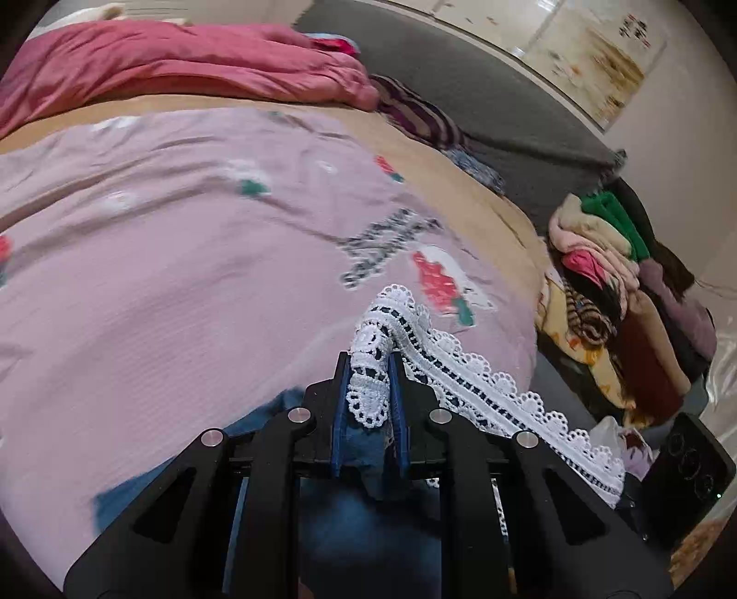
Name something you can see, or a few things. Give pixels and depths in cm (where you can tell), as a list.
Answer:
- blue pants [364,521]
- pink bedspread [184,277]: 18.5 cm

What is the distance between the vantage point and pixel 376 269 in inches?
11.82

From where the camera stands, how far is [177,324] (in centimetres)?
16.3

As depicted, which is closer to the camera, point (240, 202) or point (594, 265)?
point (240, 202)

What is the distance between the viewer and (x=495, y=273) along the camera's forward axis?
454 millimetres

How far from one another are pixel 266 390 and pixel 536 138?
144.6 centimetres

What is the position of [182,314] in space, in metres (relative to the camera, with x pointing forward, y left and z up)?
(0.169, 0.130, -0.015)

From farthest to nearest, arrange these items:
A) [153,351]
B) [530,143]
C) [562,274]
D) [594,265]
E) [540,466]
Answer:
[530,143] > [562,274] > [594,265] > [153,351] > [540,466]

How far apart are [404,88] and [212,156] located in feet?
3.965

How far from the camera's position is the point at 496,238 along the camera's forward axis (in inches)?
23.59

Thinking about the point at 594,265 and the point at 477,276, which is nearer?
the point at 477,276

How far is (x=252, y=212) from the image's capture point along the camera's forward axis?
266mm

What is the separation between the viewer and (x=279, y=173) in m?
0.324

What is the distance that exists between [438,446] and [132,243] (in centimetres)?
24.8

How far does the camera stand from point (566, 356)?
0.725m

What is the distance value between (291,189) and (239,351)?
217 mm

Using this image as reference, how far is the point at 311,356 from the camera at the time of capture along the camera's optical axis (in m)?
0.203

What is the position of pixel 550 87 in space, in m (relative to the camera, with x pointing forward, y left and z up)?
(0.964, -0.973, 1.097)
